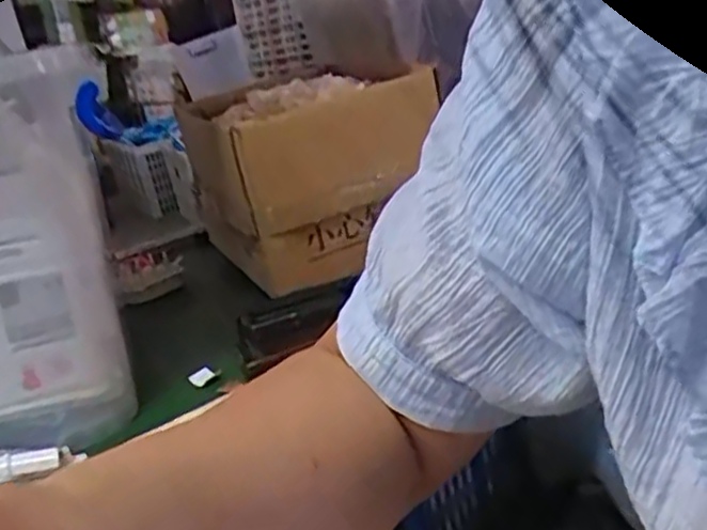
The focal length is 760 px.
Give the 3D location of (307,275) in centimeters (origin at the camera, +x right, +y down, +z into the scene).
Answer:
(-4.7, 1.0, 76.7)

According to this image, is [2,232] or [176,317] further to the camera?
[176,317]

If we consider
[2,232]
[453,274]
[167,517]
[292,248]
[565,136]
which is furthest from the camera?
[292,248]

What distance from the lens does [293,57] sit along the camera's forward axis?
2096mm

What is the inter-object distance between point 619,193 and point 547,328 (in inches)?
2.45

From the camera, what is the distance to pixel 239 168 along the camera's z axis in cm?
71.4

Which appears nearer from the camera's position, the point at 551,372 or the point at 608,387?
the point at 608,387

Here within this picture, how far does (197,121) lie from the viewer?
0.927 metres

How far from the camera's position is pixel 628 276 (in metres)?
0.264

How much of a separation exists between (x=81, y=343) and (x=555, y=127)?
1.504 ft

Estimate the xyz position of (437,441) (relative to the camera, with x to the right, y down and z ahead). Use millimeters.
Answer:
(41, 86, 366)

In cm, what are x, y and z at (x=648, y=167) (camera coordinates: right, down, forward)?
(10.0, -3.3, 25.5)

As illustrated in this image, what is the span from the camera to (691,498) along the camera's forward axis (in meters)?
0.267

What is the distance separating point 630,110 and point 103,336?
486mm

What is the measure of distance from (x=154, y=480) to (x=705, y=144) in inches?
7.66

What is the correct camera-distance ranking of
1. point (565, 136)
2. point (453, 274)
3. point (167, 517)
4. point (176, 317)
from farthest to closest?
point (176, 317) > point (453, 274) > point (565, 136) > point (167, 517)

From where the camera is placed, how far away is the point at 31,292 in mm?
576

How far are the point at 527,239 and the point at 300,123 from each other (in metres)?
0.492

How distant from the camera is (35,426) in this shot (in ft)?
1.992

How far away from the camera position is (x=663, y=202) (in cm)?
24.4

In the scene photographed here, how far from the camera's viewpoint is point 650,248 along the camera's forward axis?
24.8cm

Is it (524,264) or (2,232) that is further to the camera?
(2,232)

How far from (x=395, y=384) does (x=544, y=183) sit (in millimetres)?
117
